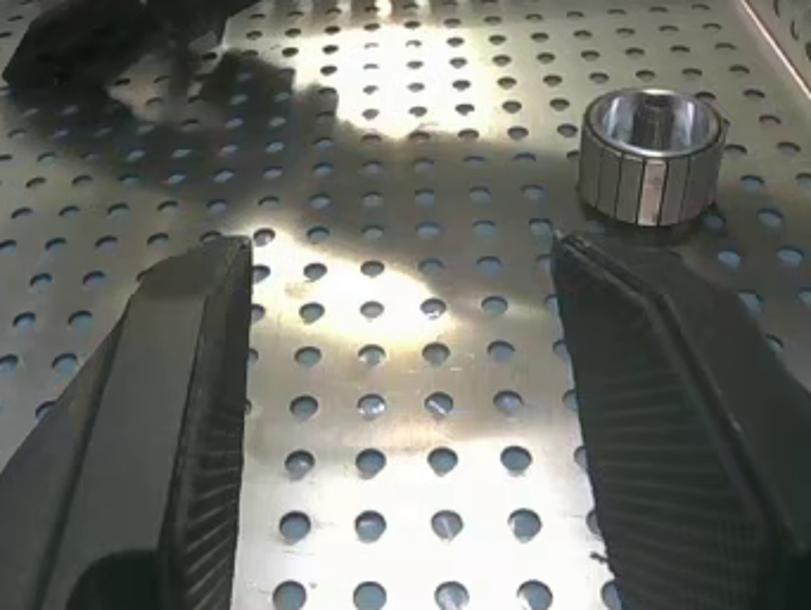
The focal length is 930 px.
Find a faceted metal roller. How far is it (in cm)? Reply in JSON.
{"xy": [650, 143], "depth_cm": 25.5}
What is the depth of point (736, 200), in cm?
24.7
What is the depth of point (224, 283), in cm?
9.1
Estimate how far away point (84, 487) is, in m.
0.066
